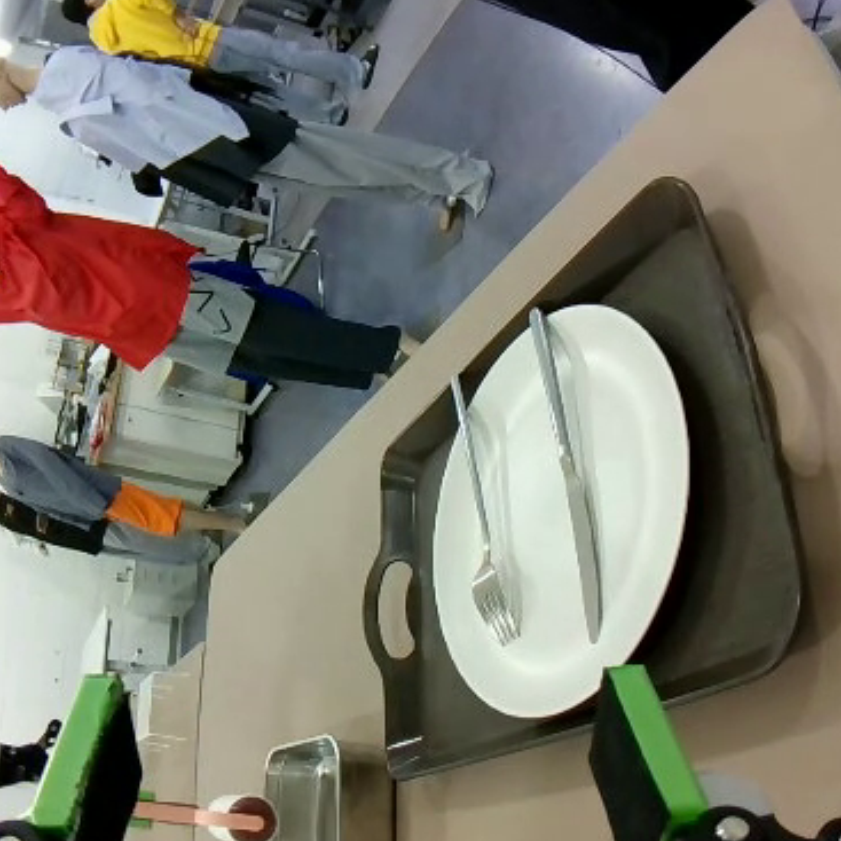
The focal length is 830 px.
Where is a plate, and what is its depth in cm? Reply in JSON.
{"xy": [619, 390], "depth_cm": 47.1}
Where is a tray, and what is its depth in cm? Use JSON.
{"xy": [722, 631], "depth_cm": 38.0}
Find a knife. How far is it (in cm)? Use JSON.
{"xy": [585, 532], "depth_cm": 47.3}
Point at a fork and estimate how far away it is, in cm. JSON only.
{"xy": [486, 590], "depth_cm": 54.4}
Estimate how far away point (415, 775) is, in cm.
57.6
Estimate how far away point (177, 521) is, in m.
4.318
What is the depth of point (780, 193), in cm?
39.5
